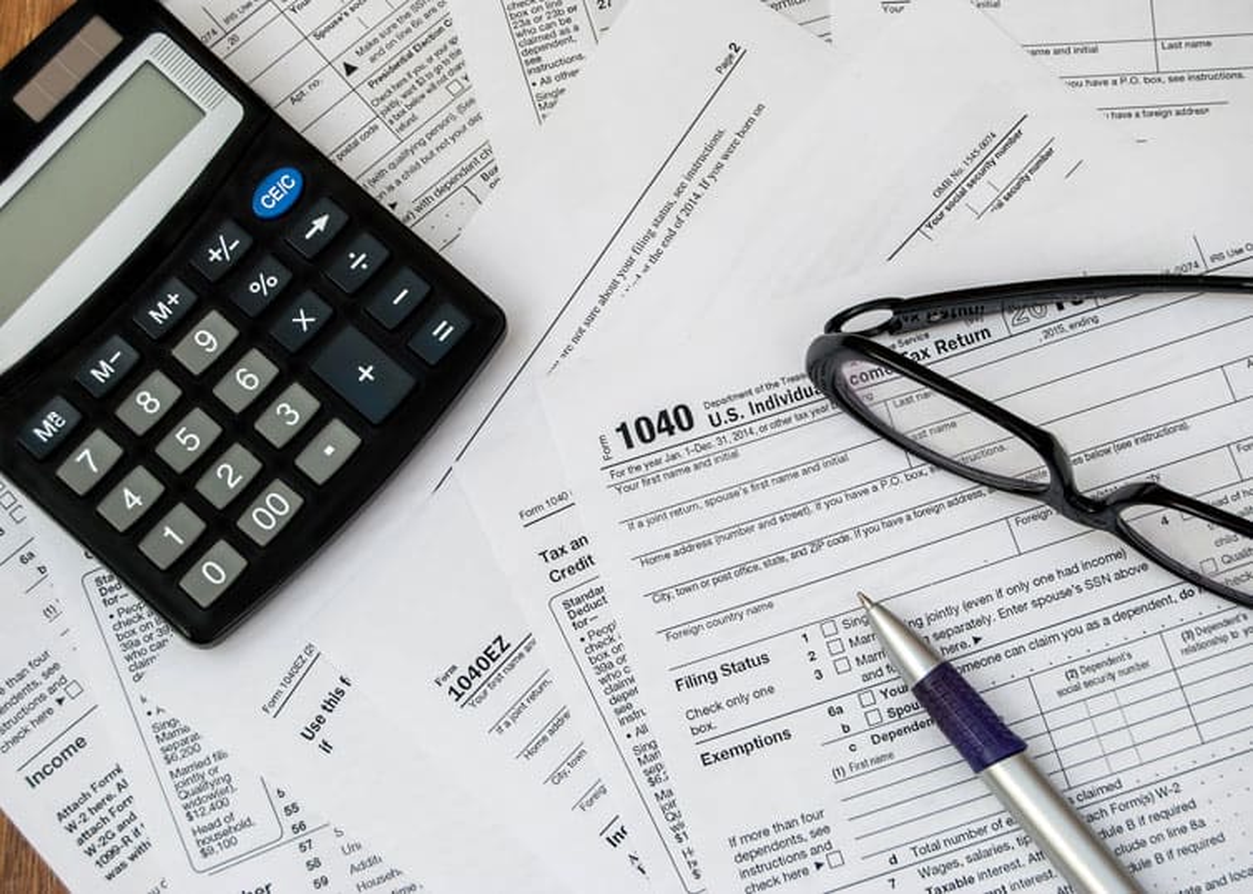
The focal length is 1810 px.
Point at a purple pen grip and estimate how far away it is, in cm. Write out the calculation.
Location: (966, 718)
Opposite edges: (926, 675), (1004, 758)
Span in pixels = sqrt((1004 - 926)^2 + (758 - 675)^2) = 114 px
Real span ≈ 2.5 cm
Depth = focal length * real span / span in pixels = 1810 * 2.5 / 114 = 39.7 cm
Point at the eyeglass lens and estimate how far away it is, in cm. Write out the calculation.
Location: (943, 424)
Opposite edges: (840, 369), (1047, 481)
Span in pixels = sqrt((1047 - 840)^2 + (481 - 369)^2) = 235 px
Real span ≈ 5.4 cm
Depth = focal length * real span / span in pixels = 1810 * 5.4 / 235 = 41.6 cm
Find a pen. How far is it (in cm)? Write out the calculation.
Location: (997, 760)
Opposite edges: (858, 594), (1114, 893)
Span in pixels = sqrt((1114 - 858)^2 + (893 - 594)^2) = 394 px
Real span ≈ 8.4 cm
Depth = focal length * real span / span in pixels = 1810 * 8.4 / 394 = 38.6 cm
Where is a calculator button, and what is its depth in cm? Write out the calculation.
Location: (363, 374)
Opposite edges: (328, 344), (398, 404)
Span in pixels = sqrt((398 - 328)^2 + (404 - 344)^2) = 92 px
Real span ≈ 2.1 cm
Depth = focal length * real span / span in pixels = 1810 * 2.1 / 92 = 41.3 cm
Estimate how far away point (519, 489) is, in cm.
41.5
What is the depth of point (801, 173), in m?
0.42
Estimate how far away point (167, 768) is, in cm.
41.6
